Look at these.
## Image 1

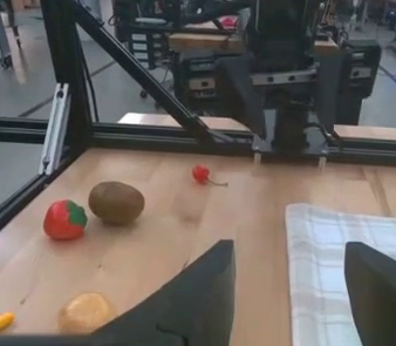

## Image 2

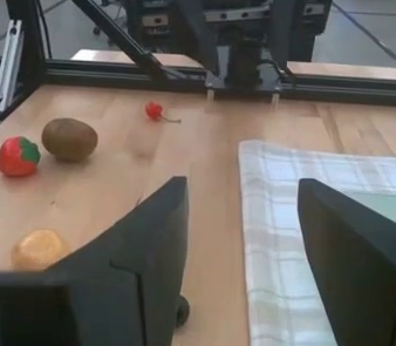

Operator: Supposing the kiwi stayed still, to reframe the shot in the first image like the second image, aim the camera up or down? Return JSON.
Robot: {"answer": "down"}
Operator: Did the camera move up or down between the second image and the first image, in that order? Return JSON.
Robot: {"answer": "up"}
